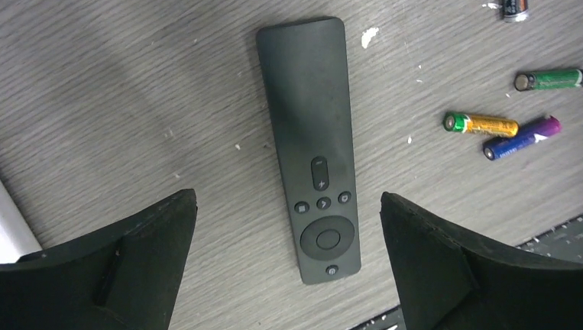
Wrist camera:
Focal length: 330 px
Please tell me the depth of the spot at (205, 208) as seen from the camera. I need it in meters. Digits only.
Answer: 0.181
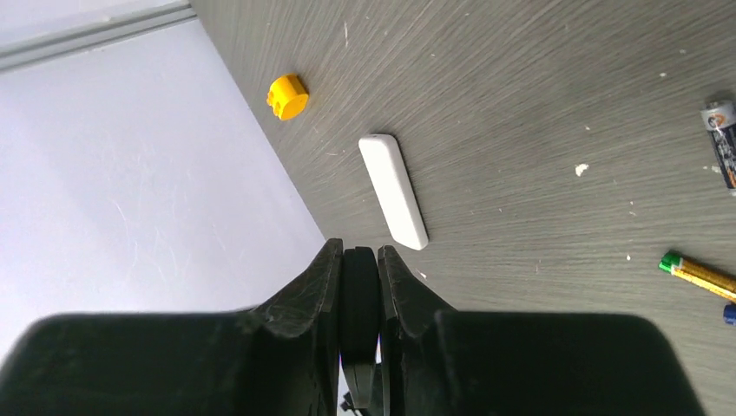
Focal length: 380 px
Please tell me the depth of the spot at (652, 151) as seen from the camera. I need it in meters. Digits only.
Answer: 0.190
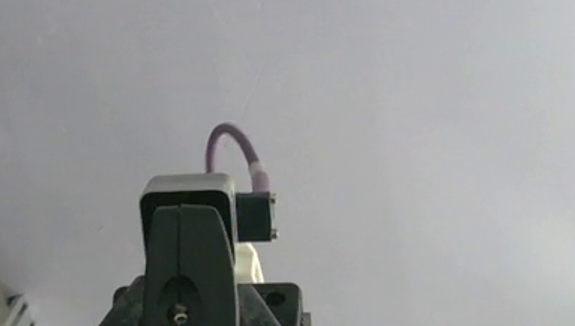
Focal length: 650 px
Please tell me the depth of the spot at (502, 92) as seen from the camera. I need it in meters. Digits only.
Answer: 0.811
